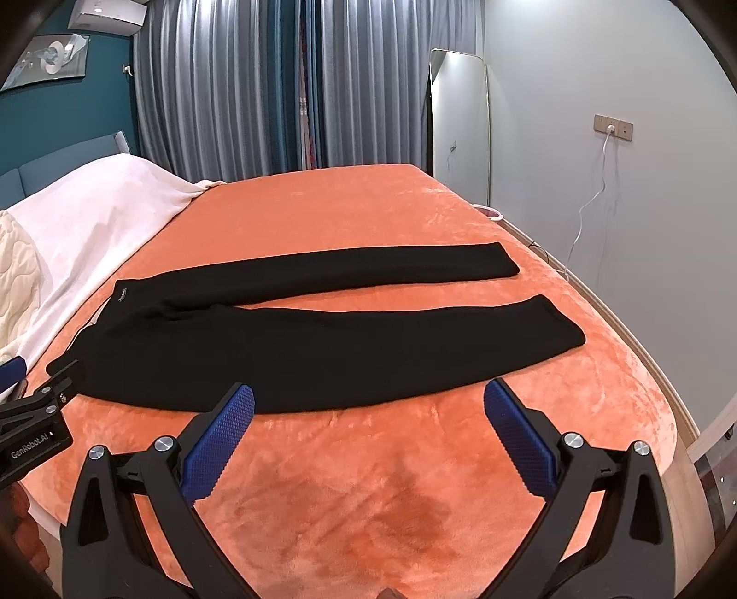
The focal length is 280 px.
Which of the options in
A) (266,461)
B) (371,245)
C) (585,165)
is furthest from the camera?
(585,165)

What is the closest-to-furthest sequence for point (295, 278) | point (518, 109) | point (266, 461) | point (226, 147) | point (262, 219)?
point (266, 461)
point (295, 278)
point (262, 219)
point (518, 109)
point (226, 147)

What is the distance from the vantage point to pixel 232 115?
1.696 meters

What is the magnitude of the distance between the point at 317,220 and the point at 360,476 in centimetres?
63.6

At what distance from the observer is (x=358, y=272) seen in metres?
0.463

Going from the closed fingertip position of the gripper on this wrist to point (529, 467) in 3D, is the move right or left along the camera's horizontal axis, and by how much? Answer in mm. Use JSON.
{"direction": "right", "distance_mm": 53}

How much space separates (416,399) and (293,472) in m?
0.142

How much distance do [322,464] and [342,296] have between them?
0.258m

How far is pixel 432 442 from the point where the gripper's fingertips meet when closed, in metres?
0.155

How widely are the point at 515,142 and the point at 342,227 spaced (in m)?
1.614

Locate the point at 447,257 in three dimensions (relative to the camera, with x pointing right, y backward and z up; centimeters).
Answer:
(14.9, -51.2, 8.3)

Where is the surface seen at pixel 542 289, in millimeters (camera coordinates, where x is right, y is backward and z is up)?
(306, -430, 22)

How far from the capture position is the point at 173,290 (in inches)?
17.59

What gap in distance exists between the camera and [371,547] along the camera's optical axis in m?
0.158

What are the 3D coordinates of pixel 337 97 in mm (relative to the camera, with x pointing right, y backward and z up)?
(-222, -1690, 1497)

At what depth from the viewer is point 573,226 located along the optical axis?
1.206 meters

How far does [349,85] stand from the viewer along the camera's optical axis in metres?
1.629

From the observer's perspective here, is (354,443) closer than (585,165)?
Yes

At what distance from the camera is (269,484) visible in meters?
0.198

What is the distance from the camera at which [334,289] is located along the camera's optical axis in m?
0.446

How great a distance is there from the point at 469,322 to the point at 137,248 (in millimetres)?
951

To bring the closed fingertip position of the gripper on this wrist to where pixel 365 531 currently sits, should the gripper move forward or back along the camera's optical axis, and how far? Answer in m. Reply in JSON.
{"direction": "forward", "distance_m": 0.041}

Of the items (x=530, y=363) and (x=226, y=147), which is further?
(x=226, y=147)

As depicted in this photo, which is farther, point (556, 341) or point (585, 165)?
point (585, 165)

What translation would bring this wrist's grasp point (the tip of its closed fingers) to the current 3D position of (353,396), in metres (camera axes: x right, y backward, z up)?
(-0.015, -0.147, -0.058)

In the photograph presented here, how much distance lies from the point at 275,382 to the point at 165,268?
0.484 metres

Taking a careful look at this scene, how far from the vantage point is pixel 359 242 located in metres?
0.587
